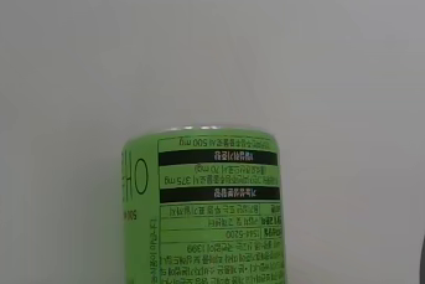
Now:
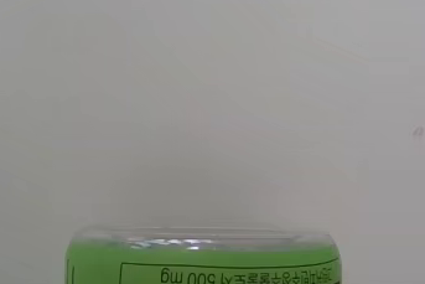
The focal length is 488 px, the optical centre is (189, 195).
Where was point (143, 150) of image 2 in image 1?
[190, 3]
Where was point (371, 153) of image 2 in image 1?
[356, 47]
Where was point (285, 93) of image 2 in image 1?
out of view
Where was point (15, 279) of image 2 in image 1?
[88, 76]
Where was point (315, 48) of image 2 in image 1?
out of view
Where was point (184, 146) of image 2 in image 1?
[220, 8]
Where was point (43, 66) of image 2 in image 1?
out of view
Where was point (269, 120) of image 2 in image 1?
[286, 3]
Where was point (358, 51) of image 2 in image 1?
out of view
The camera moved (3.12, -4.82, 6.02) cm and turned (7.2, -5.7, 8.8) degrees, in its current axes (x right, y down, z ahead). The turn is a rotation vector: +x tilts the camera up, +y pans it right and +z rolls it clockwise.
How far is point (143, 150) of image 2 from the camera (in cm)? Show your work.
In image 1: (190, 3)
Lens distortion: small
With the camera's turn undone = (190, 3) rotated by (-7.2, 5.7, -8.8) degrees = (214, 69)
Parallax in y = 69 - 150 = -81 px
Pixels from centre = 69 - 195 = -126 px
Depth = (focal length * move down - pixels from centre * move ahead) / parallax = (488 * (-4.82) - (-126) * 6.02) / (-81) = (-2352.16 - (-758.52)) / (-81) = -1593.64 / (-81) = 19.7 cm
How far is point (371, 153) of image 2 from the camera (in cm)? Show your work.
In image 1: (356, 47)
Lens distortion: small
With the camera's turn undone = (356, 47) rotated by (-7.2, 5.7, -8.8) degrees = (385, 80)
Parallax in y = 80 - 153 = -73 px
Pixels from centre = 80 - 195 = -115 px
Depth = (focal length * move down - pixels from centre * move ahead) / parallax = (488 * (-4.82) - (-115) * 6.02) / (-73) = (-2352.16 - (-692.3)) / (-73) = -1659.86 / (-73) = 22.7 cm
